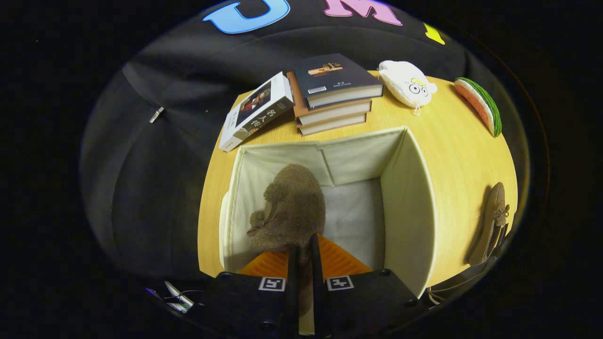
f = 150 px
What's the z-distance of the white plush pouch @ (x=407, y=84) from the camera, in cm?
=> approximately 26.5 cm
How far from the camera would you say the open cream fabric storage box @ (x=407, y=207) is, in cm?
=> approximately 14.8 cm
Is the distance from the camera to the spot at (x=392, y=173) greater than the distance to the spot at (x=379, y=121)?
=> nope
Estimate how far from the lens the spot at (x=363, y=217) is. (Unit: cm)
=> approximately 26.1 cm
